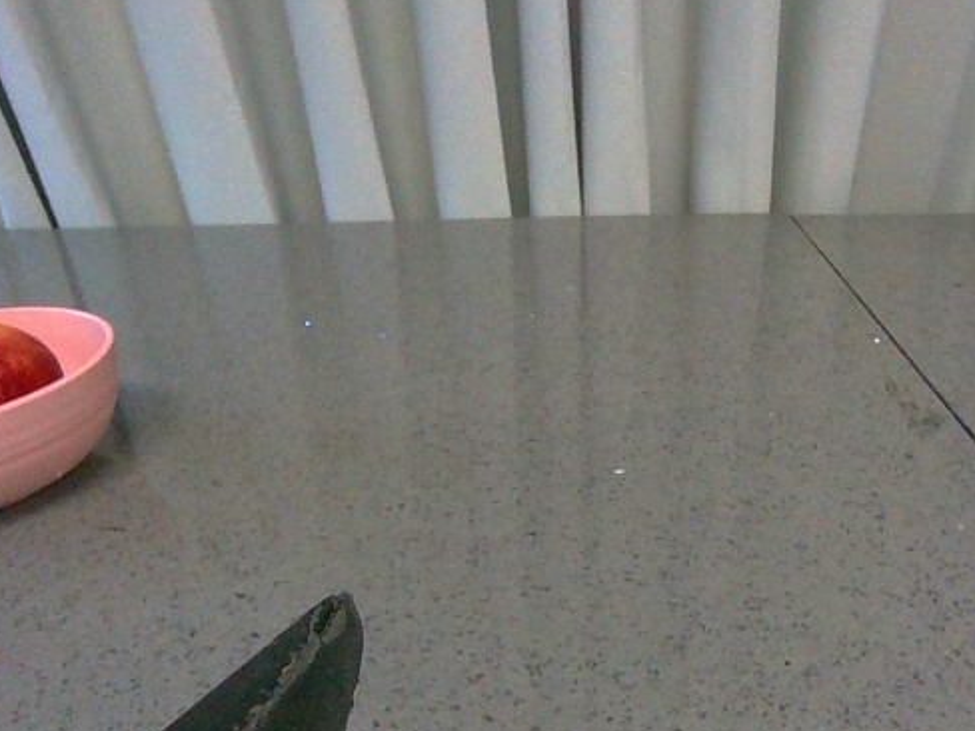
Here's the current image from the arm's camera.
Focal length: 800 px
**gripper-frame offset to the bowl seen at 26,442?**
Left 23.4 cm, down 9.0 cm, forward 19.3 cm

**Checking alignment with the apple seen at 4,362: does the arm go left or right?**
Left

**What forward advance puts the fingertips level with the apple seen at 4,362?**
Around 22.9 cm

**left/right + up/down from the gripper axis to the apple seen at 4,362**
Left 26.0 cm, down 7.2 cm

